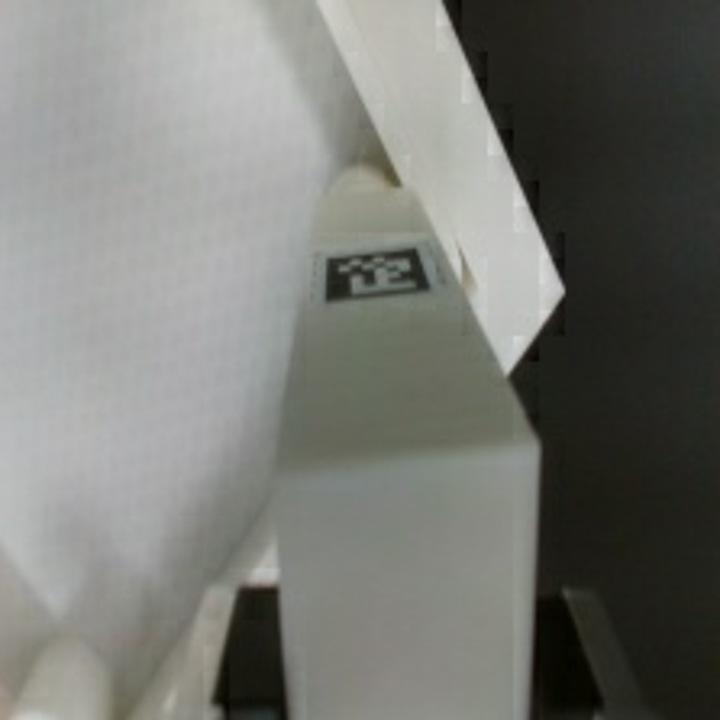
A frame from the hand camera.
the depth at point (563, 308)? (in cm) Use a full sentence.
The depth of point (563, 308) is 19.5 centimeters.
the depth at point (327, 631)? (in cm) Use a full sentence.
The depth of point (327, 631) is 6.3 centimeters.
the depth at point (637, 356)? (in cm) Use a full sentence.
The depth of point (637, 356) is 20.0 centimeters.
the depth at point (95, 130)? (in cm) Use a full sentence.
The depth of point (95, 130) is 17.6 centimeters.
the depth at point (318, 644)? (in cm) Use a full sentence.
The depth of point (318, 644) is 6.4 centimeters.
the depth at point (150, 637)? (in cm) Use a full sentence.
The depth of point (150, 637) is 21.6 centimeters.
